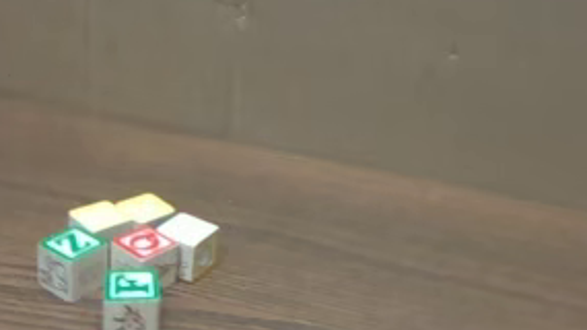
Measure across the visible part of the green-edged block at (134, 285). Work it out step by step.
Physical size ≈ 2.9 cm
Edges: (106, 285), (159, 285)
Size in pixels = 159 − 106 = 53 px
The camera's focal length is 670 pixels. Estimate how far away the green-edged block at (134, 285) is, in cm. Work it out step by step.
Depth = focal length × physical size / size in pixels = 670 × 2.9 / 53 = 36.7 cm
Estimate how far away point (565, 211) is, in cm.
61.1
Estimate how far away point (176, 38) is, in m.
0.627
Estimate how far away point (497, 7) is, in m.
0.564
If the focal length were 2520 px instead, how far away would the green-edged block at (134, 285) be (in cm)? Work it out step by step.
Depth = focal length × physical size / size in pixels = 2520 × 2.9 / 53 = 137.9 cm
